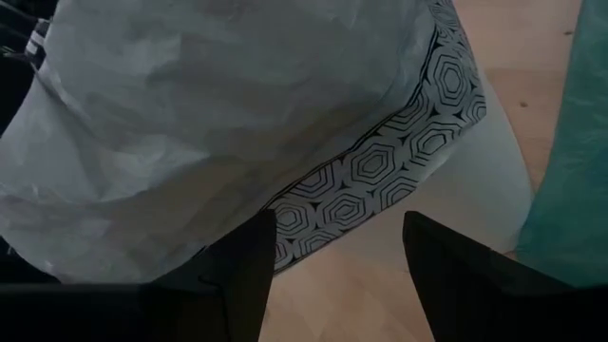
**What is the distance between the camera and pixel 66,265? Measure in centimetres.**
10.0

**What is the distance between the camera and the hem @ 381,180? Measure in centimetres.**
10.6

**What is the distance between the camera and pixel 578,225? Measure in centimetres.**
20.0

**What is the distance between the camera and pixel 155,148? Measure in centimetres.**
8.4

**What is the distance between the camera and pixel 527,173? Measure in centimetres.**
24.4

